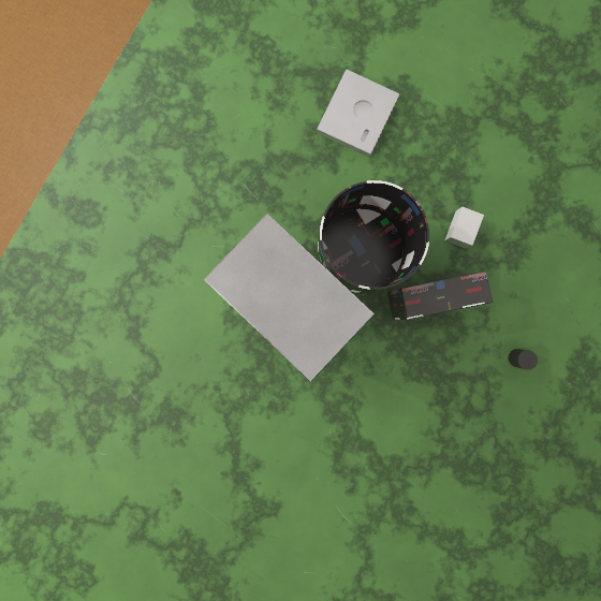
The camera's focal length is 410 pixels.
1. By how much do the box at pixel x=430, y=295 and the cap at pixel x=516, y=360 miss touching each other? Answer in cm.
7.8 cm
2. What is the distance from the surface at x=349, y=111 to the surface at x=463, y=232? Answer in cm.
20.3 cm
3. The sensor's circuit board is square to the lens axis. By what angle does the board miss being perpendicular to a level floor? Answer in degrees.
88°
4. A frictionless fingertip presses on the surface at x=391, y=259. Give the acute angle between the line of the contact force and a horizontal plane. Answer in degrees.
90°
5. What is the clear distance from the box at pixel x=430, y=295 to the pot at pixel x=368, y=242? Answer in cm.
0.6 cm
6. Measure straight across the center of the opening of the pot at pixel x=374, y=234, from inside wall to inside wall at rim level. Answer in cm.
10.6 cm
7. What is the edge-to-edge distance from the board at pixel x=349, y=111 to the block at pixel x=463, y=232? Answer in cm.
12.6 cm
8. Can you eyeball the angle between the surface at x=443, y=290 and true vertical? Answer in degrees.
90°
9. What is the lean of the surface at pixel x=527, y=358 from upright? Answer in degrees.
90°
